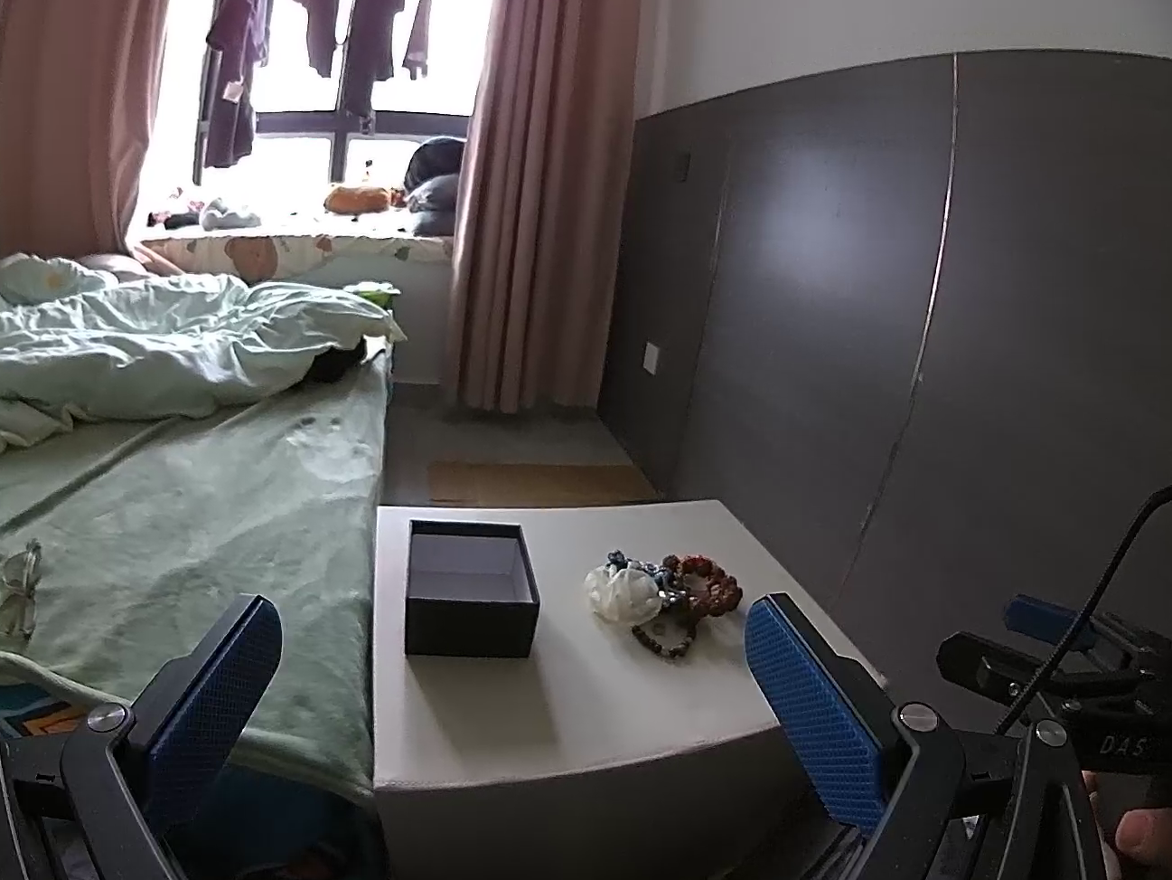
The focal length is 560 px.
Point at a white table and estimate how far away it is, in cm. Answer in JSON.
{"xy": [560, 711], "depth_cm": 37.6}
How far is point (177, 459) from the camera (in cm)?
64.8
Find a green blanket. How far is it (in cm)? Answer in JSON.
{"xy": [126, 512], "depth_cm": 52.0}
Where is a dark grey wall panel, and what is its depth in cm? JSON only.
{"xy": [913, 313], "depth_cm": 70.8}
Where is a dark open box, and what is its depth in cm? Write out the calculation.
Pixel: (472, 589)
Endpoints: (405, 589), (536, 591)
Span in pixels = √((536 - 405)² + (591 - 589)²) = 131 px
True span ≈ 10.4 cm
Distance = focal length × true span / span in pixels = 560 × 10.4 / 131 = 44.5 cm
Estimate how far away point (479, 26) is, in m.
2.207
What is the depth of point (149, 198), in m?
2.046
